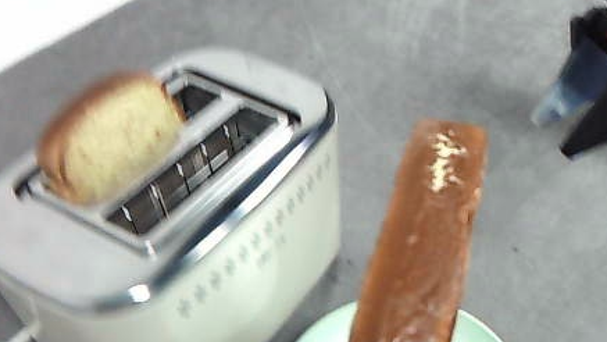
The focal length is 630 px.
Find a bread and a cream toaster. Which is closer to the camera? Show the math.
Bread: pixel (115, 131), depth ~ 41.8 cm
Cream toaster: pixel (150, 294), depth ~ 36.4 cm
Depths: 36.4 < 41.8
Closer to the camera: cream toaster
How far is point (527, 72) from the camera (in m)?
0.812
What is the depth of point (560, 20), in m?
0.899
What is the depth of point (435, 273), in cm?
10.3
